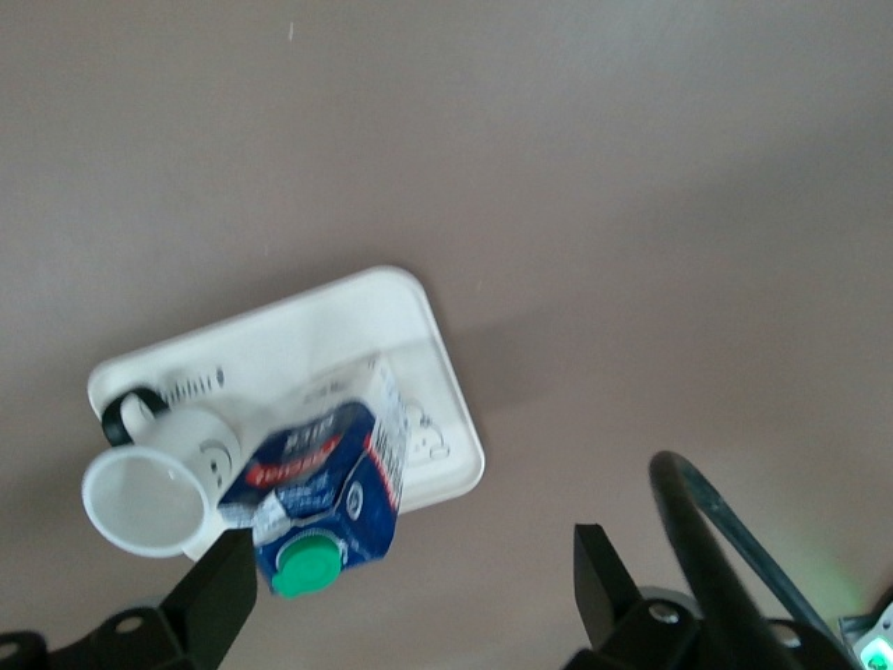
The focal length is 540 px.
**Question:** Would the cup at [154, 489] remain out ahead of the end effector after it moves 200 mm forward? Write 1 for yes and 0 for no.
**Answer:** 1

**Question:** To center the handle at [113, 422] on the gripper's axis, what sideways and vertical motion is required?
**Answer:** left 241 mm, down 32 mm

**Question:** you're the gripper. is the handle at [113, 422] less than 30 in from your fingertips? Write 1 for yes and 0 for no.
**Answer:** 1

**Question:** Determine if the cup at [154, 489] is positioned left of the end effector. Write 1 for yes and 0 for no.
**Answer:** 1

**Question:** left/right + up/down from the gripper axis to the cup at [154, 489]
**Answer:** left 227 mm, down 95 mm

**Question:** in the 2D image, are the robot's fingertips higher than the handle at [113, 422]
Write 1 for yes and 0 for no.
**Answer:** 0

